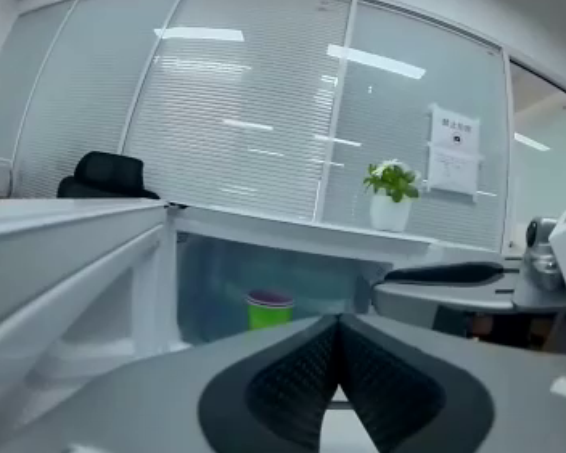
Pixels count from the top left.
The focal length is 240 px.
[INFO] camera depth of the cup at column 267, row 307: 329 millimeters
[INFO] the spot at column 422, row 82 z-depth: 1043 millimeters
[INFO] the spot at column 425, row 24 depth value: 1014 millimeters
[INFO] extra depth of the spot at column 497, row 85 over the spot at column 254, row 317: 650 millimeters
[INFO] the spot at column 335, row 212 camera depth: 1125 millimeters
